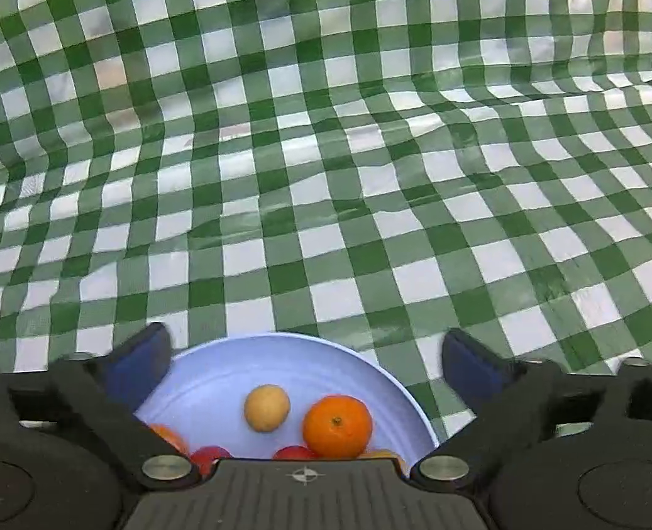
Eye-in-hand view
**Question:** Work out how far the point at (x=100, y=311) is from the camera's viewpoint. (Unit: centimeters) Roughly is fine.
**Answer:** 33 centimeters

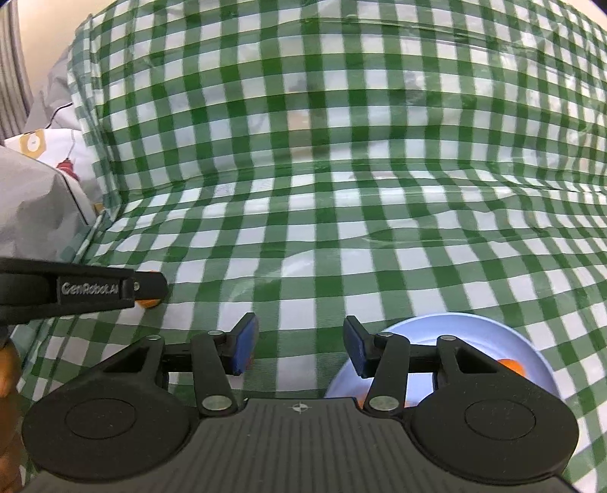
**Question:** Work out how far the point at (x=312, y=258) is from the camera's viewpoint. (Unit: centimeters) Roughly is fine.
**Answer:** 29 centimeters

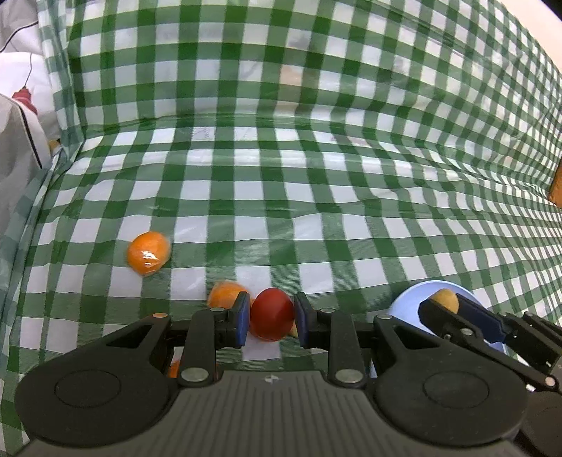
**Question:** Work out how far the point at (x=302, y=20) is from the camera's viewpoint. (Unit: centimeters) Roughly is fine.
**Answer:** 27 centimeters

